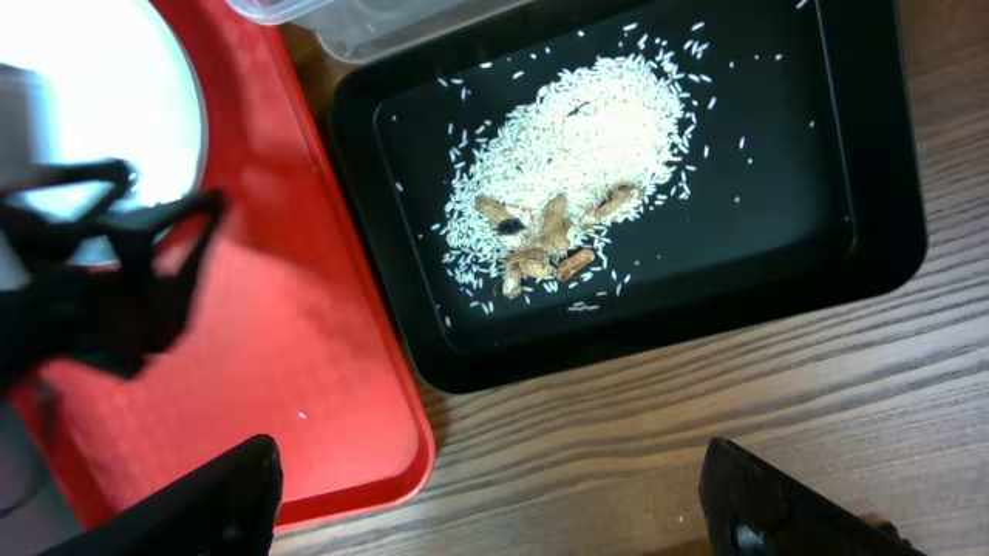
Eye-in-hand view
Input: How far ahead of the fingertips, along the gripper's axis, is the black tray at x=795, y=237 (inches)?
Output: 7.7 in
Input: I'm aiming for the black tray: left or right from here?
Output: right
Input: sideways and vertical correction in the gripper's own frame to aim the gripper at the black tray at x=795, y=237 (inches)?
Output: right by 6.8 in and down by 1.0 in
